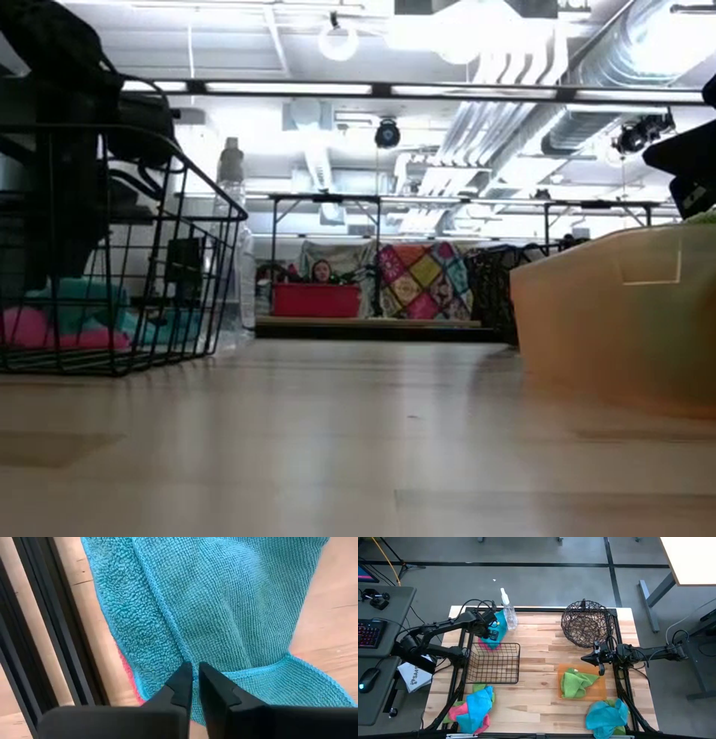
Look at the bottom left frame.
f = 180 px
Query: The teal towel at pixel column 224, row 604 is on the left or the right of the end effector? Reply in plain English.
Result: The teal towel at pixel column 224, row 604? right.
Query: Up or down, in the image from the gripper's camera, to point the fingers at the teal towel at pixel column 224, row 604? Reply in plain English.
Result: That's a move up.
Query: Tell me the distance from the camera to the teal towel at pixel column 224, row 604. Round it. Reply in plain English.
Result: Around 0.12 meters.
